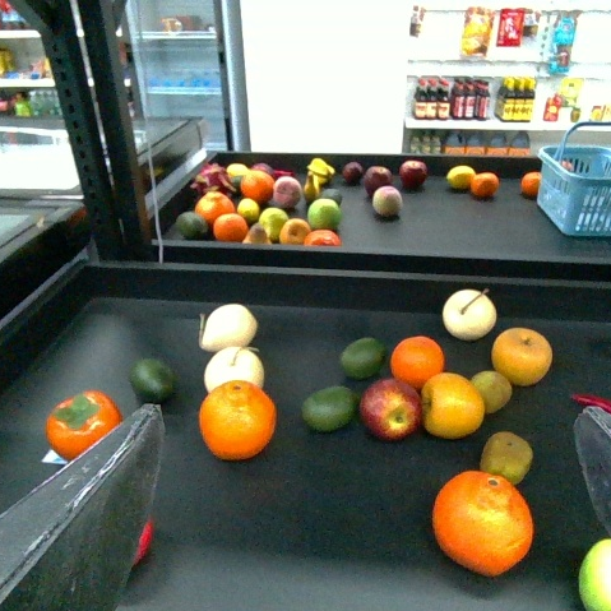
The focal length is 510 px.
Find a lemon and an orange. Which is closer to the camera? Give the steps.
Lemon: pixel (249, 208), depth ≈ 130.7 cm
Orange: pixel (484, 521), depth ≈ 47.1 cm
Compare the depths: 47.1 < 130.7
Answer: orange
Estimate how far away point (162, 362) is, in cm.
73.6
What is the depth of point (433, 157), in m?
1.674
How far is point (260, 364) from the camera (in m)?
0.733
